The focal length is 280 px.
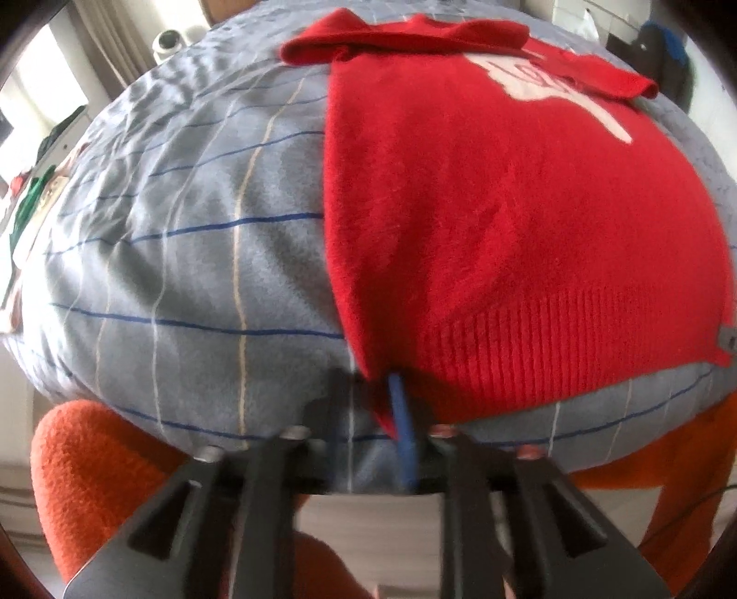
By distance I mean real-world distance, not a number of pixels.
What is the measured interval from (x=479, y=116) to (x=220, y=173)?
12.7 centimetres

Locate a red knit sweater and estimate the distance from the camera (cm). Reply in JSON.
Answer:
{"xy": [497, 221], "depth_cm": 8.8}

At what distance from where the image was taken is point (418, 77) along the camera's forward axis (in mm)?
123

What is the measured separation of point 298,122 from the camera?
121 millimetres

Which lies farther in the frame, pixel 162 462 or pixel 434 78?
pixel 434 78

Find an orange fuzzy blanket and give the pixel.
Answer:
[92, 460]

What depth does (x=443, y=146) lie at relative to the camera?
0.321 ft

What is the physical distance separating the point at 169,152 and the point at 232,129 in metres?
0.048

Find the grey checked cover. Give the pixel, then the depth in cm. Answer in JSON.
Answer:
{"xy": [184, 258], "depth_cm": 10.4}

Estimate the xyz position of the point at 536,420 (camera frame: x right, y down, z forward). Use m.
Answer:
(0.065, 0.045, 0.088)

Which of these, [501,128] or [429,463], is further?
[501,128]

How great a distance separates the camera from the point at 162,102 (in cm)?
20.6

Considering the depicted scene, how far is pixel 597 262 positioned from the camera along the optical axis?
81 millimetres

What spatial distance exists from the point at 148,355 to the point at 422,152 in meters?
0.143

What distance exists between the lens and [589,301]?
8.1cm

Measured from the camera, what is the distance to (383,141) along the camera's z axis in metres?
0.101

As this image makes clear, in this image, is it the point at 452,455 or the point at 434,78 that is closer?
the point at 452,455

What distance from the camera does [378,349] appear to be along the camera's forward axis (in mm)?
91

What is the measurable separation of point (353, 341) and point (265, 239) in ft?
0.168

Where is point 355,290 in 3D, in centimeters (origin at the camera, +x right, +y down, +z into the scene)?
(-0.3, -0.4, 8.8)
